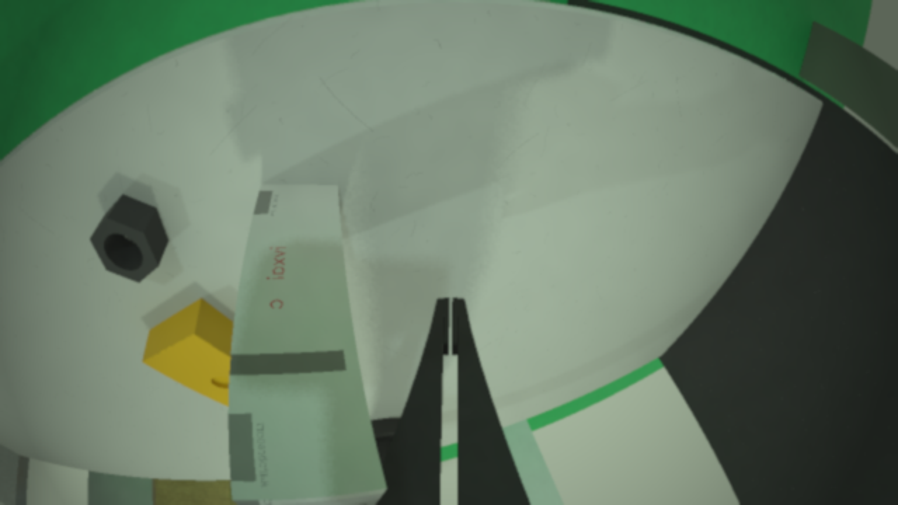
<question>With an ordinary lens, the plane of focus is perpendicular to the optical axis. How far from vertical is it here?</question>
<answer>42°</answer>
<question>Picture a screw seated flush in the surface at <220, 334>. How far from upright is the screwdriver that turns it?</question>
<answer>90°</answer>
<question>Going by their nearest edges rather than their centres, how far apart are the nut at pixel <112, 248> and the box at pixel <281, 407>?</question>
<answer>2 in</answer>
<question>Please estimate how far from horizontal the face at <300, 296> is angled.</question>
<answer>90°</answer>
